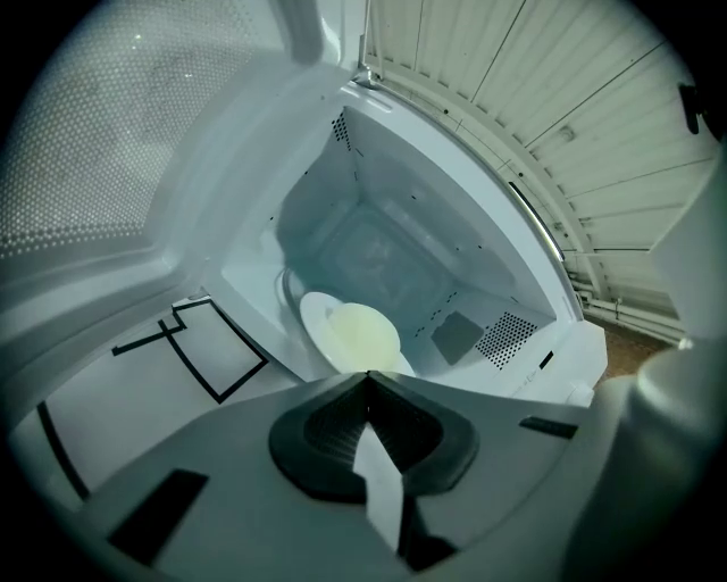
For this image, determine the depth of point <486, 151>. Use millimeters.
About 1516 mm
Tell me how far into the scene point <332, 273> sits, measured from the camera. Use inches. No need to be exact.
About 15 in
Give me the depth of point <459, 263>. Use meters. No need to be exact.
About 0.28 m
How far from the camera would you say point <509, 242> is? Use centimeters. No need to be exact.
About 11 cm
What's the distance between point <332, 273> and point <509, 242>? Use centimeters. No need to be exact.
About 32 cm
